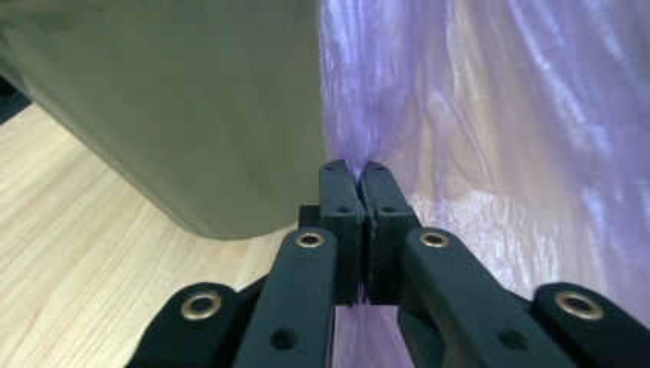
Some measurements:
**Question:** Does the point at (419, 267) sit beyond the 10cm mark from the camera? Return a boolean.
**Answer:** false

**Question:** What's the z-distance of the point at (109, 281) from the camera? Give it in cm. No need to be exact. Leave out the unit.
**Answer:** 23

**Question:** How far off is the point at (178, 278) from the point at (299, 250)? Give it in cm. No need to be exact. Leave out the unit.
**Answer:** 18

**Question:** At what distance from the camera does the point at (264, 266) appear? Give it in cm. No need to be exact. Leave out the unit.
**Answer:** 22

**Question:** The point at (109, 281) is how far from the point at (264, 266)? Give it in cm. No need to be exact. Leave out the unit.
**Answer:** 11

